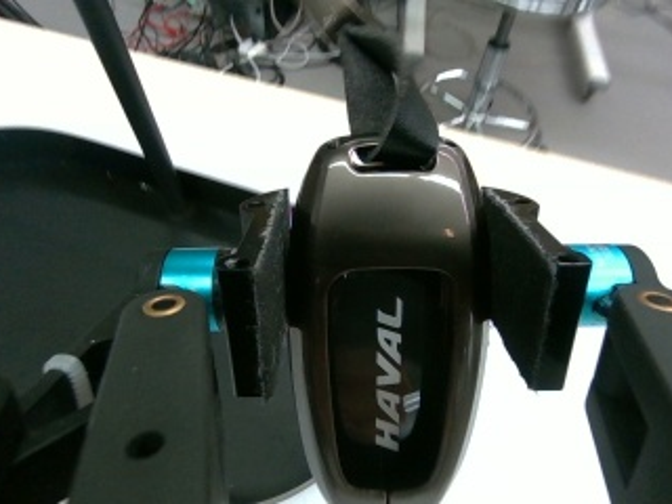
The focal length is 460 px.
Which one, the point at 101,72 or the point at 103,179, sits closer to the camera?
the point at 103,179

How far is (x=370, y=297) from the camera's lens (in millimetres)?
94

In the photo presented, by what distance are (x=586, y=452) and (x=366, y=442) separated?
0.173m

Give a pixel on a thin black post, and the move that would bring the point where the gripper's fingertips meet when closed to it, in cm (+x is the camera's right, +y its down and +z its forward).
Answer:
(122, 95), offset (-10.5, -7.5, 9.0)

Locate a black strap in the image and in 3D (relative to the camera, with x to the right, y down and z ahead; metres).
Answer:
(381, 89), at (0.010, -0.037, 0.103)

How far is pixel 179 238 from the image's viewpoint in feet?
0.897

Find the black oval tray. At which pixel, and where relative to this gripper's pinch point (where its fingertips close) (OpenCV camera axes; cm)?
(11,276), offset (-19.1, 0.7, 14.3)

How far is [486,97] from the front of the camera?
3.638 feet

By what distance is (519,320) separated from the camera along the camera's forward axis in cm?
8.6

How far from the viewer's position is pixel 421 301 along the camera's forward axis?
0.093m

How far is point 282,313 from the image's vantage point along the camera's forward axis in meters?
0.092

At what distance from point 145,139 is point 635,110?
64.04 inches

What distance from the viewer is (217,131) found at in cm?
34.5

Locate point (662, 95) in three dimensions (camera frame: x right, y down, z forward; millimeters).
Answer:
(1073, -514, 1460)

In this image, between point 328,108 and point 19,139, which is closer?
point 19,139

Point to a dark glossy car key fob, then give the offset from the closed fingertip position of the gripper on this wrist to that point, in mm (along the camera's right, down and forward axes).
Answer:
(387, 316), offset (-1, 7, -18)

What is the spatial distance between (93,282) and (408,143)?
221 millimetres

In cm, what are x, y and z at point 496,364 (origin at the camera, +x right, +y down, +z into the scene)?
(8.6, 6.0, 24.0)

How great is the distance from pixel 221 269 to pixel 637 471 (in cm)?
6.7

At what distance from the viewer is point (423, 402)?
3.88 inches

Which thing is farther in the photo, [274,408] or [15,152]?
[15,152]
